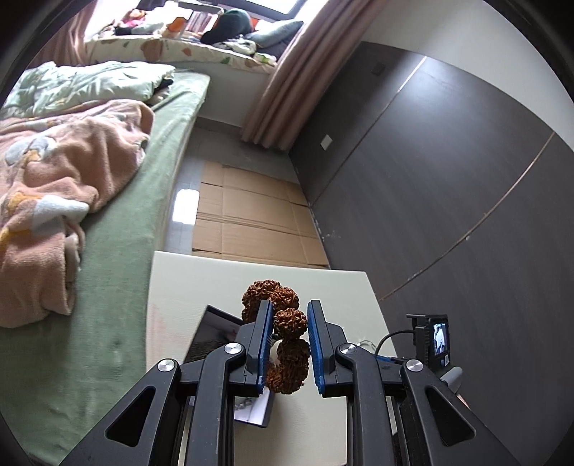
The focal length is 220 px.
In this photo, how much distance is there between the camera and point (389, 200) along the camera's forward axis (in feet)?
2.81

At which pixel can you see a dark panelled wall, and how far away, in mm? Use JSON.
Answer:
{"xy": [431, 179], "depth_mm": 677}

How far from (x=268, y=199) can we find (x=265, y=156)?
0.51 m

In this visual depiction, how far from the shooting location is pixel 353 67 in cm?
108.1

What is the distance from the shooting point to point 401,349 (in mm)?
695

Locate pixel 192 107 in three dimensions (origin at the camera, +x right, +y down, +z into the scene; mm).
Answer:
(-376, -558, 674)

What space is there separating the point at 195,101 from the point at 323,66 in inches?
37.80

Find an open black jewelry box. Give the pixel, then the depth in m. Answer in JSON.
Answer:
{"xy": [212, 333], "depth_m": 0.242}

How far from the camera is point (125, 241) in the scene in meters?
0.27

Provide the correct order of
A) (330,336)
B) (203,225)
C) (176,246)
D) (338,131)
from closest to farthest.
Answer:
(330,336) → (176,246) → (203,225) → (338,131)

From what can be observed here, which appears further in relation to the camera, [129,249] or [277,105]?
[277,105]

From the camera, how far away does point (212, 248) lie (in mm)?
883

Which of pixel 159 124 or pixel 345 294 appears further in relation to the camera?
pixel 159 124

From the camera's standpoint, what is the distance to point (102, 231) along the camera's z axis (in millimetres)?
255

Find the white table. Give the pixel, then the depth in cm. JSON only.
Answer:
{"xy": [341, 294], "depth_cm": 42.3}

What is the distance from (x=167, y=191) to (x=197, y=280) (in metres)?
0.24

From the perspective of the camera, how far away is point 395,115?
82.1cm

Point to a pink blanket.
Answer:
(54,201)

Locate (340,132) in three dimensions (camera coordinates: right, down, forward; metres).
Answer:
(0.317, -0.712, 1.179)

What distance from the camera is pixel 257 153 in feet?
5.06

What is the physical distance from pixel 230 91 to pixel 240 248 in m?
1.18
